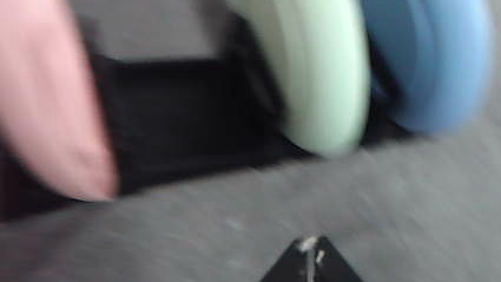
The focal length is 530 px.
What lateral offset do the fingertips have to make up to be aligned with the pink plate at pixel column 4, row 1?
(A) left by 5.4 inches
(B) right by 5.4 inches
A
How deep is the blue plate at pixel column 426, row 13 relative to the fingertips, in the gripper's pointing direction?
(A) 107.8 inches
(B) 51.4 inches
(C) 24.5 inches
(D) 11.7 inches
D
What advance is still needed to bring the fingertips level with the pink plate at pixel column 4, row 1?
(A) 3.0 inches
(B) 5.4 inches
B
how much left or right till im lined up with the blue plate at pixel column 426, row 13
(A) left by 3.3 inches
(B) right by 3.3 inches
B
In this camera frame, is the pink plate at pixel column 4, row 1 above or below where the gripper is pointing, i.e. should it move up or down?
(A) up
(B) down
A
